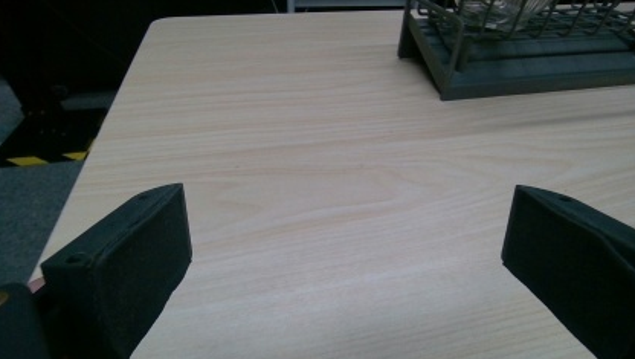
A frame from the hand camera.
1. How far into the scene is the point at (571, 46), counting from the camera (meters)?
Somewhere near 0.306 meters.
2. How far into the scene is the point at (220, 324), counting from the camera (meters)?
Somewhere near 0.130 meters.
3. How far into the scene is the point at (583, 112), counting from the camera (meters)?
Somewhere near 0.267 meters.
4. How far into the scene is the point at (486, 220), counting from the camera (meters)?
Somewhere near 0.175 meters.
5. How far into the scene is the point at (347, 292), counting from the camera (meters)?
Somewhere near 0.142 meters.
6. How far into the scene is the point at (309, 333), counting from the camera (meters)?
Somewhere near 0.129 meters.
